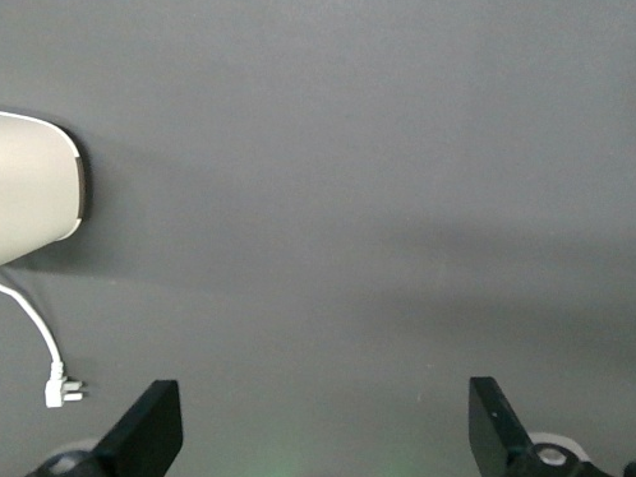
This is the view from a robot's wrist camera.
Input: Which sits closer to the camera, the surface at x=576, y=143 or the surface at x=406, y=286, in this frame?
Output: The surface at x=576, y=143.
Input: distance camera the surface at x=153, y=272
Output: 593 mm.
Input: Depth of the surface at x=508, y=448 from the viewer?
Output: 113 mm.
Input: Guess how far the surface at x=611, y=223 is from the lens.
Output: 496 mm.
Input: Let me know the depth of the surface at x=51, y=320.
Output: 635 mm.
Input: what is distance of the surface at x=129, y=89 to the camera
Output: 532 mm.
